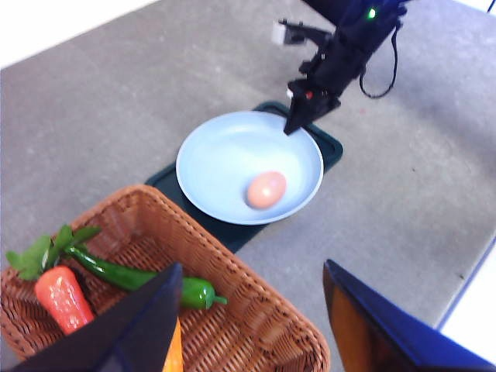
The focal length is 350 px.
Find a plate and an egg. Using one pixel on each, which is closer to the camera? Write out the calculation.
Plate: at (236, 146), depth ≈ 54.3 cm
Egg: at (266, 191), depth ≈ 45.8 cm
Compare the depths: 45.8 < 54.3
Closer to the camera: egg
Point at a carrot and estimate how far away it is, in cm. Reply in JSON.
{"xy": [57, 290], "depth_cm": 34.1}
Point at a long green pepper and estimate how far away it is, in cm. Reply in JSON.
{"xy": [198, 292], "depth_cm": 36.1}
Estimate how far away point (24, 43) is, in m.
0.654
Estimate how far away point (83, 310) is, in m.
0.347
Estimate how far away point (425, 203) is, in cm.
49.3
